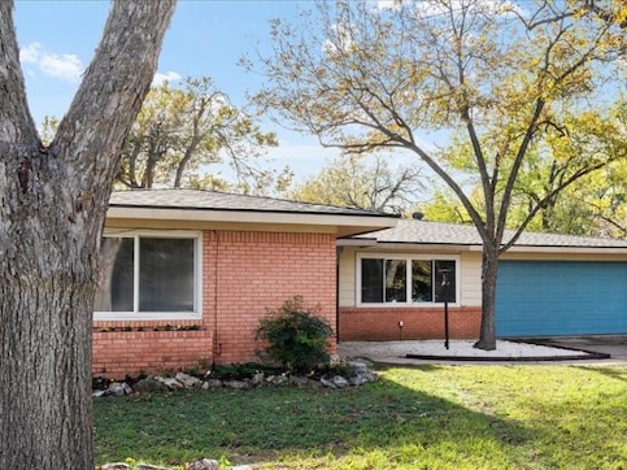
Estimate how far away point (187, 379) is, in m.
8.906
